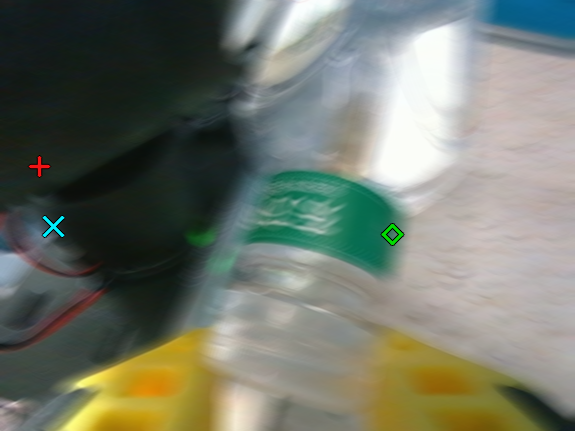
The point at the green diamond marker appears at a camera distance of 84mm.
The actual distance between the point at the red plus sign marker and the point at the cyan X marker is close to 65mm.
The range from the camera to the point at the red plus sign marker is 64mm.
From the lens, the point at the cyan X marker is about 118mm away.
